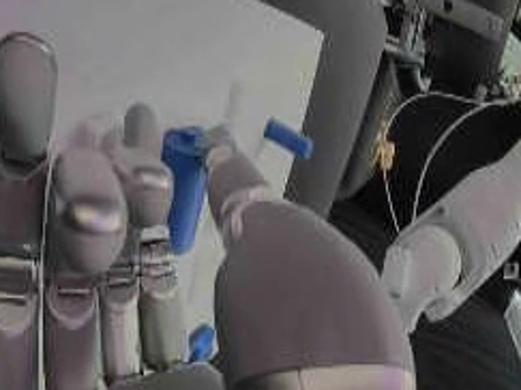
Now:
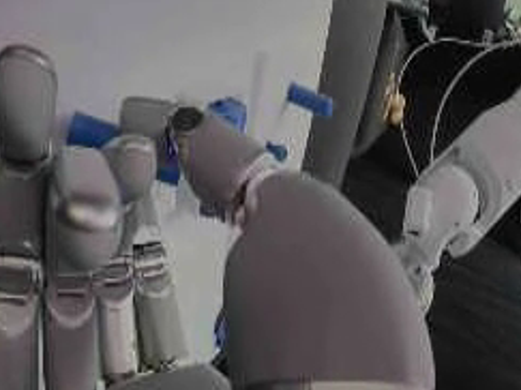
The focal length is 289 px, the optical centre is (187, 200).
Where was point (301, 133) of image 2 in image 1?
[280, 173]
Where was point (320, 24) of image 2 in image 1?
[309, 62]
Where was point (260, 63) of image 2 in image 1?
[238, 95]
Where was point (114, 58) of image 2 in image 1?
[69, 73]
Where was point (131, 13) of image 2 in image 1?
[92, 26]
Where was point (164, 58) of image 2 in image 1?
[126, 79]
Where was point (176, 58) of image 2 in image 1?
[141, 80]
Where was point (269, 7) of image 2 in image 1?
[252, 37]
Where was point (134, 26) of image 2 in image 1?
[93, 41]
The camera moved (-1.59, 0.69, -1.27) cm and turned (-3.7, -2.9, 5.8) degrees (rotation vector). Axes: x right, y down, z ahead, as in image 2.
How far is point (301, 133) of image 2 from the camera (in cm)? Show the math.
Match in image 1: (280, 173)
Lens distortion: too large to triangulate
Depth by eye ~ 33.1 cm
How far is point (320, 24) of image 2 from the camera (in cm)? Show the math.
Match in image 1: (309, 62)
Lens distortion: too large to triangulate
Depth by eye ~ 27.3 cm
